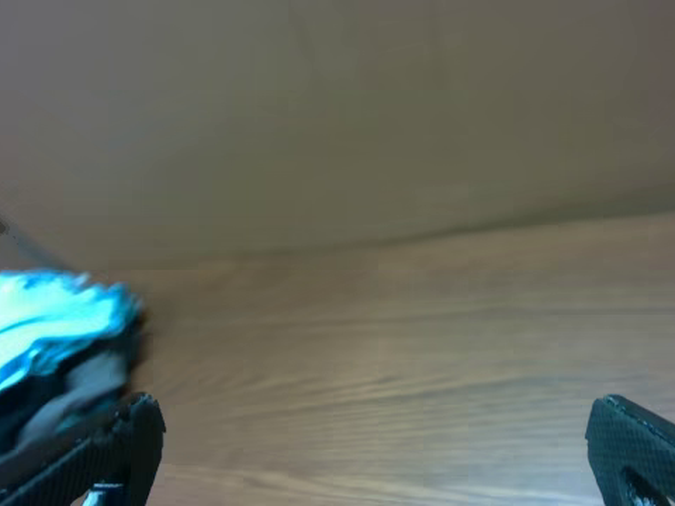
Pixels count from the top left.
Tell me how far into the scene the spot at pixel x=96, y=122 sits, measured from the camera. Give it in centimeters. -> Close to 65.5 centimeters.
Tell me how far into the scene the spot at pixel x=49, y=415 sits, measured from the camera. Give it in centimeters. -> Close to 60.3 centimeters.
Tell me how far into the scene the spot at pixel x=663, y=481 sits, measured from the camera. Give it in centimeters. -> Close to 6.8 centimeters.
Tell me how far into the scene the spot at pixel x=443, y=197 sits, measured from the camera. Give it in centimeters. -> Close to 64.5 centimeters.
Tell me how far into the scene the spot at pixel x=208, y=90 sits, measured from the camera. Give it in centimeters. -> Close to 57.8 centimeters.
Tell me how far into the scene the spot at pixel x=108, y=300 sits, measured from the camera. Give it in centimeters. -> Close to 68.4 centimeters.
